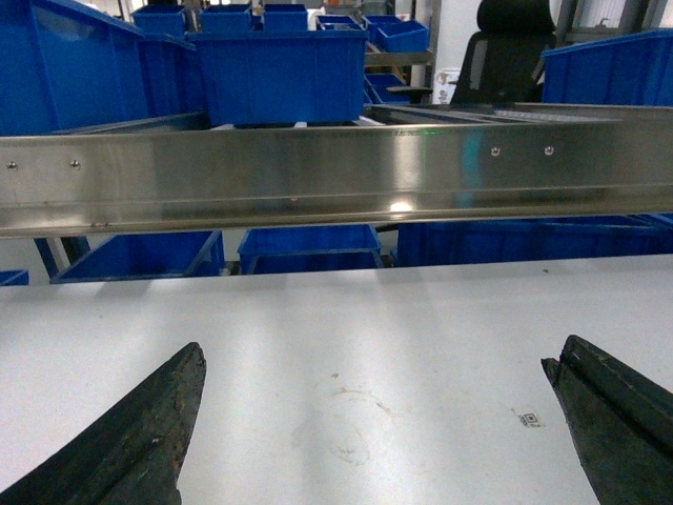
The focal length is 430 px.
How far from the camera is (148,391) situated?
0.079 metres

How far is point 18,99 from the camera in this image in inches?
19.94

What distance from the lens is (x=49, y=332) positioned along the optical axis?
0.438m

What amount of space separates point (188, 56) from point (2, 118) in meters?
0.477

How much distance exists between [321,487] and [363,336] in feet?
0.533

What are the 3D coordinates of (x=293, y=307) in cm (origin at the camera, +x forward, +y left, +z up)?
(46.9, 5.8, -4.8)

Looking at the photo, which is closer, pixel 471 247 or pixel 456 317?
pixel 456 317

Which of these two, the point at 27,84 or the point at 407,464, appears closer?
the point at 407,464

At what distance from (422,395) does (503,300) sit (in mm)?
175

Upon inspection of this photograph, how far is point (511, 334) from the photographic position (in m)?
0.427

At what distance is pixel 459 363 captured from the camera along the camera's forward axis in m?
0.393

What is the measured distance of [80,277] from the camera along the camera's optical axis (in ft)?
3.703

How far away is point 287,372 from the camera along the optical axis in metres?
0.383

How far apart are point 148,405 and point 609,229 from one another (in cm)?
92.0

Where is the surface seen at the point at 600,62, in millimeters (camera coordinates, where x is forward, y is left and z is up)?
(1033, -617, 493)

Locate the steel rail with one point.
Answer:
(338, 174)

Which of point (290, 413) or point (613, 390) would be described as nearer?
point (613, 390)

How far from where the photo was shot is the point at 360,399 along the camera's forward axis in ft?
1.171
